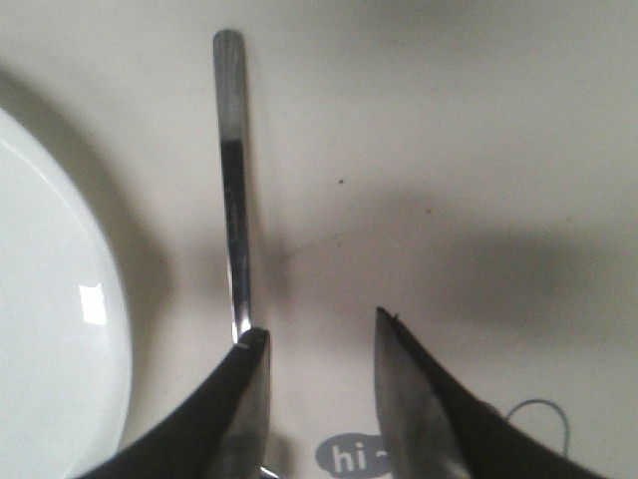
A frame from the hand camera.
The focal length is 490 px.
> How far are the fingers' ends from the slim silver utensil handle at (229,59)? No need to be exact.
10 cm
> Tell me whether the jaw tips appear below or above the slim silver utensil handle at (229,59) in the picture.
below
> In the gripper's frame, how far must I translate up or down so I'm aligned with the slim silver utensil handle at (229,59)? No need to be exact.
7 cm up
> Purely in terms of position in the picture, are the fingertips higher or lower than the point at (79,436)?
higher
